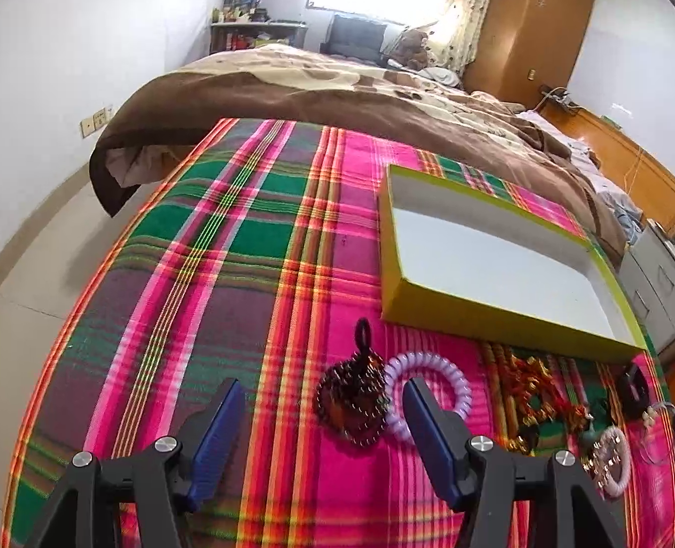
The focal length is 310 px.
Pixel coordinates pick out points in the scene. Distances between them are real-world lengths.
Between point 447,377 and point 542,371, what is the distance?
74mm

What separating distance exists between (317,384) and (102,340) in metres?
0.12

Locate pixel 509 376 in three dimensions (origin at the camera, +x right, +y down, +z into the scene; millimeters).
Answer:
(107, 60, 159)

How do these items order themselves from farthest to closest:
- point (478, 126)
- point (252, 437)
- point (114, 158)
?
1. point (478, 126)
2. point (114, 158)
3. point (252, 437)

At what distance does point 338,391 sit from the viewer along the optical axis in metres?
0.13

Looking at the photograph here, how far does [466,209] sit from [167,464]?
0.30 metres

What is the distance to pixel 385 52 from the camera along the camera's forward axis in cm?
212.8

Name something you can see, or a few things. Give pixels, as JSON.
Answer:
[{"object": "purple coil band", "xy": [428, 393]}, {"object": "dark bead bracelet", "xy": [354, 403]}]

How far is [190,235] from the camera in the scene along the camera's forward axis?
0.19 meters

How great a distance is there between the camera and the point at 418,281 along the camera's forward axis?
0.20 meters

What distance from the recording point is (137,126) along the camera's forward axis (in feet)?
1.78

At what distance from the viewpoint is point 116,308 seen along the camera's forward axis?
0.449 ft

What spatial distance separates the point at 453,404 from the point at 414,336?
4.5cm

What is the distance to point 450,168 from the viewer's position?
374 mm

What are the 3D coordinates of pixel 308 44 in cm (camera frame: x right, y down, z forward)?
(-22.7, -205.0, 213.5)

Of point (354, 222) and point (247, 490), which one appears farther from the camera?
point (354, 222)

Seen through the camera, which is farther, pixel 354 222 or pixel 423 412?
pixel 354 222

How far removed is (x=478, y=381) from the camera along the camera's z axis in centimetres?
15.8
